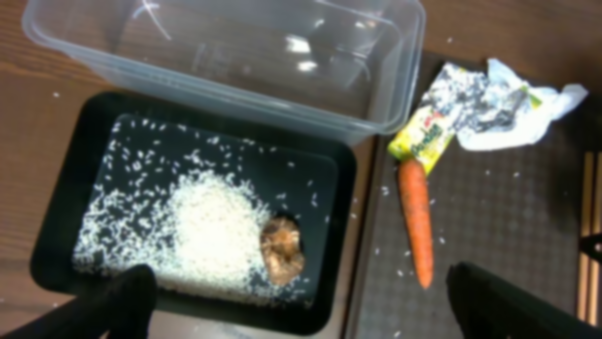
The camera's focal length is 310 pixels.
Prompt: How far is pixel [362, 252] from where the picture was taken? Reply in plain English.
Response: I'd estimate 329 millimetres.

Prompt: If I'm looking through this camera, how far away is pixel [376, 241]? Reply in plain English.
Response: Its depth is about 333 millimetres.

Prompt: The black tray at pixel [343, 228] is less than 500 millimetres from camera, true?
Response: yes

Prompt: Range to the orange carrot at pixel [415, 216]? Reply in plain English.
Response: I'd estimate 319 millimetres.

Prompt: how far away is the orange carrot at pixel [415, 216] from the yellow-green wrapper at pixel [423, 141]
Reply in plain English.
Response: That's roughly 86 millimetres.

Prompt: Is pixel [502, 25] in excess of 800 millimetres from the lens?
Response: no

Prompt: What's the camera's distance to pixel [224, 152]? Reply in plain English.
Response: 334 millimetres from the camera.

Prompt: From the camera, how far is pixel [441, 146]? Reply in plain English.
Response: It's 347 millimetres away.

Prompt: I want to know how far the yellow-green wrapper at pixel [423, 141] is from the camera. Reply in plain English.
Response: About 344 millimetres from the camera.

